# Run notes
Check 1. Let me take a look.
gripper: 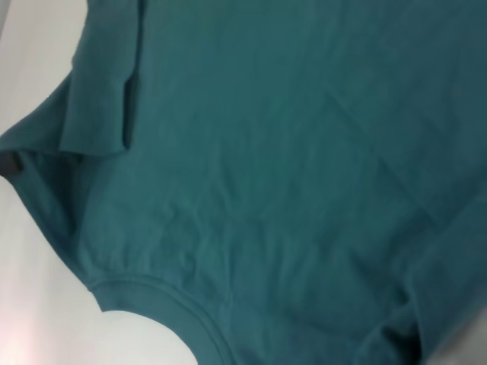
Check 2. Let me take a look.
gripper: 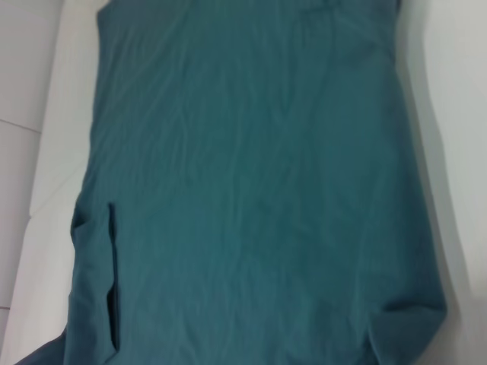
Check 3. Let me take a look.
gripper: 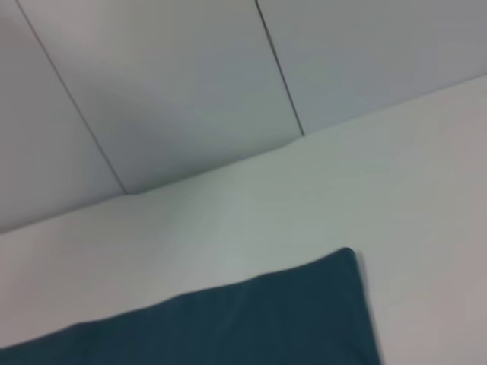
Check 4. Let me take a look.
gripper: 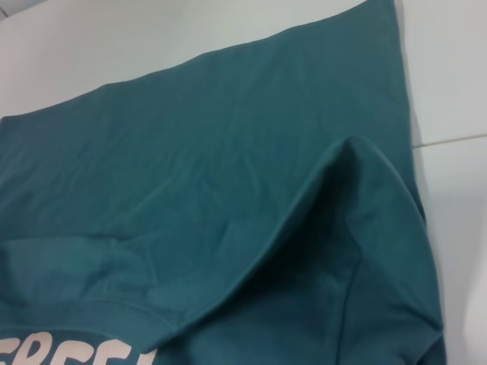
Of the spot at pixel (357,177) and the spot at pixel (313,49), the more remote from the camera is the spot at pixel (313,49).
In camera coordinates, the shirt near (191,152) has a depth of 438 millimetres.
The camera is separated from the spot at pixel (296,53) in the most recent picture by 472 millimetres.
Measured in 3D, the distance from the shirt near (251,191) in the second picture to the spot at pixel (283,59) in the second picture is 107 millimetres.
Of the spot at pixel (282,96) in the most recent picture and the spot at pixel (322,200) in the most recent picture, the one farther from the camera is the spot at pixel (282,96) in the most recent picture.
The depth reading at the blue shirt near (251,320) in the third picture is 468 millimetres.
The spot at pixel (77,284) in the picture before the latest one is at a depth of 688 millimetres.
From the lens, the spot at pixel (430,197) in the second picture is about 296 millimetres away.
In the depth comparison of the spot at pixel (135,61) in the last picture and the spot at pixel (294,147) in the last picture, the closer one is the spot at pixel (294,147) in the last picture.
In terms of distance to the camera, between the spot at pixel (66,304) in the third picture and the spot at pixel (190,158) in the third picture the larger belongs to the spot at pixel (190,158) in the third picture.
